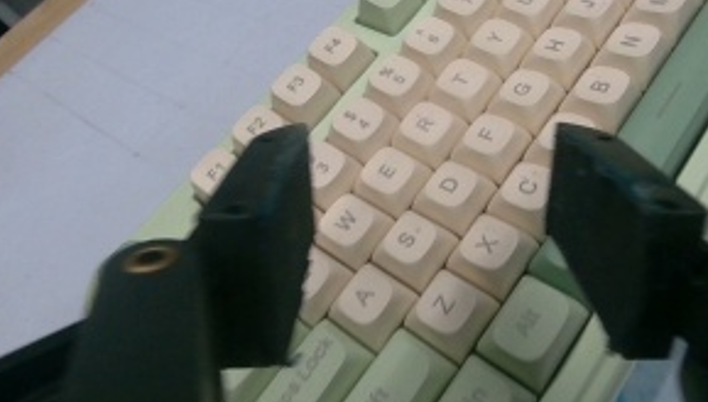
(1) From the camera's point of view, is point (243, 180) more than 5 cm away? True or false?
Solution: true
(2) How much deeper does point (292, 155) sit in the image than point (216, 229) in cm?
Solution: 2.0 cm
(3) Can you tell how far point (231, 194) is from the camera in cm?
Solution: 8.6 cm
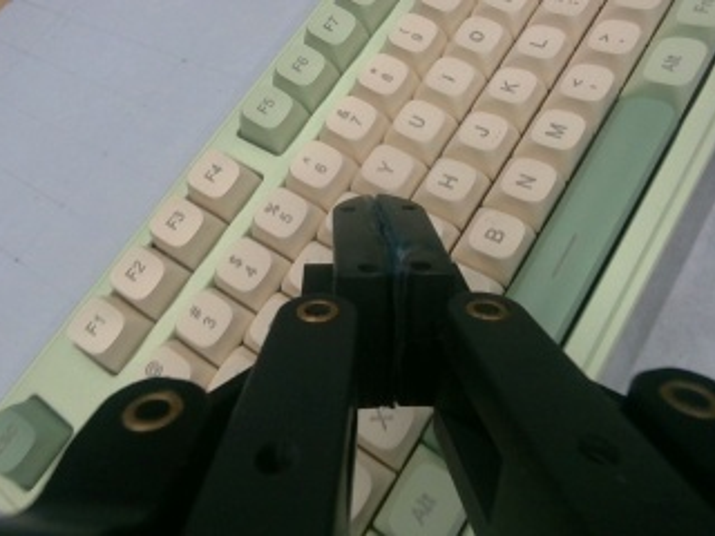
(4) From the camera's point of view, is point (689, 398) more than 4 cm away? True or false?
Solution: true
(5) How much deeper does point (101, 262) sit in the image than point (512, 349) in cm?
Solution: 12.9 cm
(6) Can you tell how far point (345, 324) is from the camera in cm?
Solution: 7.5 cm
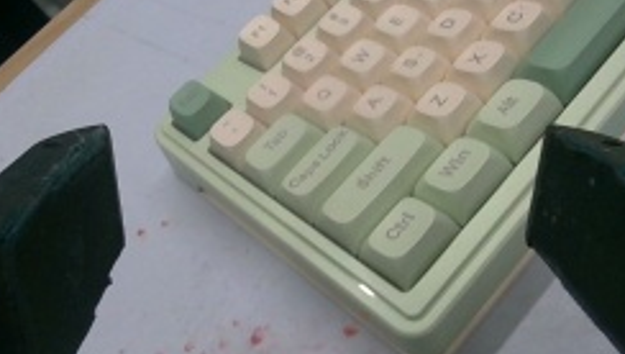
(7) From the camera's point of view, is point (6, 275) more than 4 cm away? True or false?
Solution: true
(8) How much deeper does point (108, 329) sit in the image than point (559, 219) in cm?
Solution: 13.5 cm
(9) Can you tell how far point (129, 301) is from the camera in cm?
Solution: 24.0 cm
